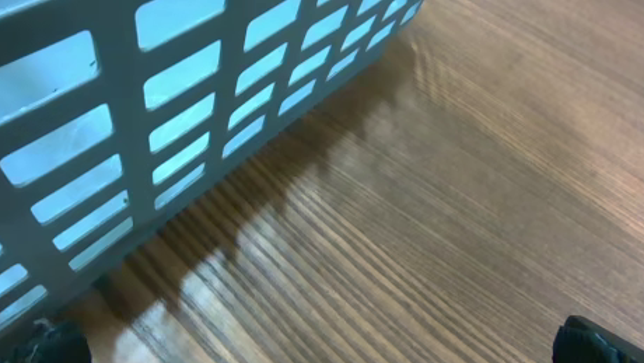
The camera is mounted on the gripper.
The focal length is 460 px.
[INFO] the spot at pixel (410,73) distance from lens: 32.7 centimetres
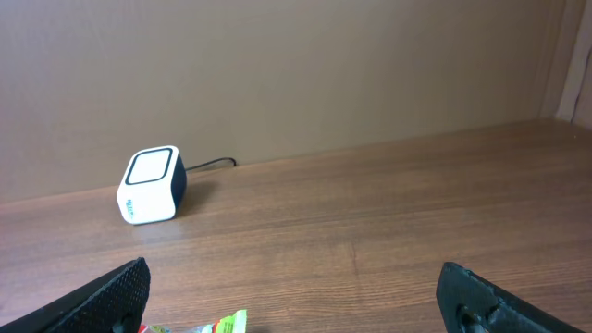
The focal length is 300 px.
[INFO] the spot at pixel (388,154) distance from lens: 56.0 centimetres
